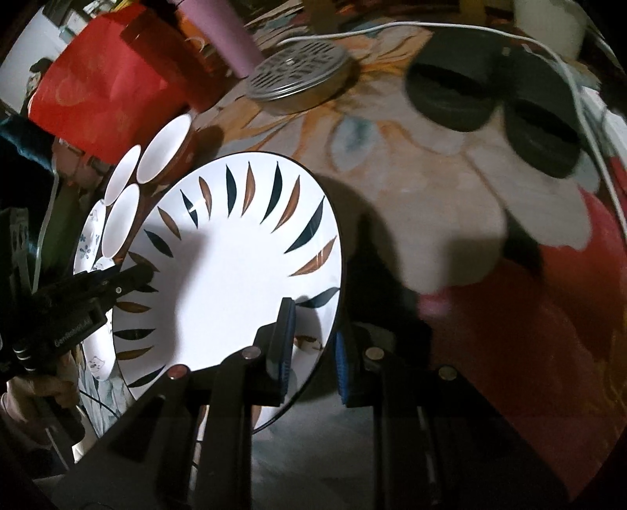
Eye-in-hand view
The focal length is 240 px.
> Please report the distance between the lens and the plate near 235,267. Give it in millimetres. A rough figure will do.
~179 millimeters
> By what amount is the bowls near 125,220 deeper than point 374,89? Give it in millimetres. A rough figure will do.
~64 millimeters
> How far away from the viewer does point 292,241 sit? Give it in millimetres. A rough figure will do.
~157 millimeters
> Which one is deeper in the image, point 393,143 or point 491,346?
point 393,143
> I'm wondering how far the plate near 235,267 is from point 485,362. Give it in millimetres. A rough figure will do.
~196 millimeters
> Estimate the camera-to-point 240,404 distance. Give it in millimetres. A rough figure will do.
~53 millimeters
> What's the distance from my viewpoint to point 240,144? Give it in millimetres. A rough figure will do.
~263 millimeters
